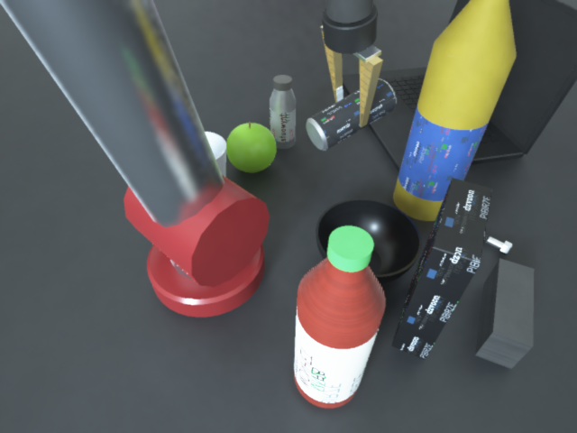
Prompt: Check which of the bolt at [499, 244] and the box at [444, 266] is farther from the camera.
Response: The bolt

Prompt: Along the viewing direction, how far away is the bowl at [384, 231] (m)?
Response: 0.532m

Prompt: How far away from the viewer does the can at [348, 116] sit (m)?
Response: 0.562m

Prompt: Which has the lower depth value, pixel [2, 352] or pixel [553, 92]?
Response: Pixel [2, 352]

